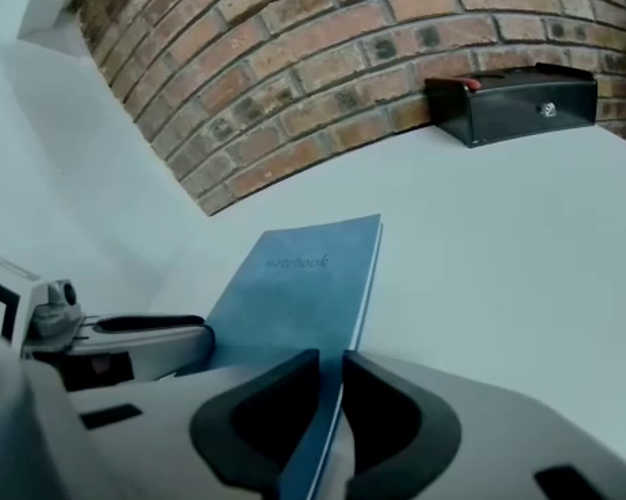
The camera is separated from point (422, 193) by 18.4 cm.
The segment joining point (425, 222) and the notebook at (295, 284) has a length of 12.1 cm.
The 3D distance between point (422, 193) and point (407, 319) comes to 13.4 cm.
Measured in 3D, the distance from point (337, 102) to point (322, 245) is 28.0 cm.
